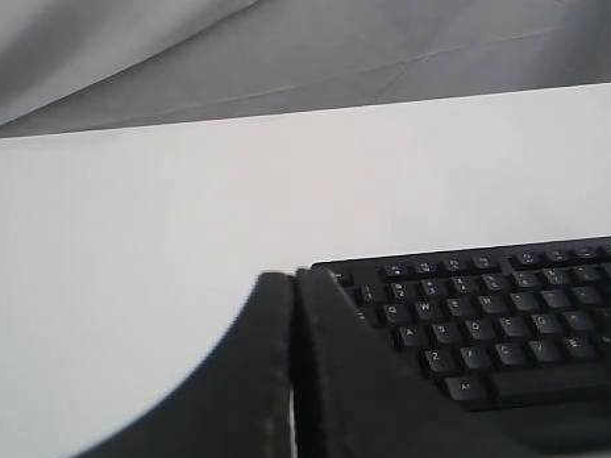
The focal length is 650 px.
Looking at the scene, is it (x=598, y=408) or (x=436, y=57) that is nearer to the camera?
(x=598, y=408)

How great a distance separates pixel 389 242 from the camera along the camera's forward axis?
1.562 feet

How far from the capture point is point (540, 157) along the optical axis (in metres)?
0.57

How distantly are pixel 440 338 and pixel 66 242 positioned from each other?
0.28 m

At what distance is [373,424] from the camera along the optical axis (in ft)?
0.23

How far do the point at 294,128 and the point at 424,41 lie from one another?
0.48 m

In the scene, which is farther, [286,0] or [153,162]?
[286,0]

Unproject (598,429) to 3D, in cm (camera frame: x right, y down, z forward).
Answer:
(14.1, 9.6, 33.0)

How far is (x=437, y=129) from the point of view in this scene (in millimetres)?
604

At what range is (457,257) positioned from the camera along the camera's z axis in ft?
1.35

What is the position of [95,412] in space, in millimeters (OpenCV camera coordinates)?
(-113, 98, 359)

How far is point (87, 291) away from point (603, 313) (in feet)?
1.05

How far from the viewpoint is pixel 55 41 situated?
83.8cm

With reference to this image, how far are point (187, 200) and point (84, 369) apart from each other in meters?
0.18

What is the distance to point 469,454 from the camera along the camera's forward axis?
63 millimetres

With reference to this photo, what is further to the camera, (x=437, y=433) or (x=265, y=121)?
(x=265, y=121)

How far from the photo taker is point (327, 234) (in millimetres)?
485

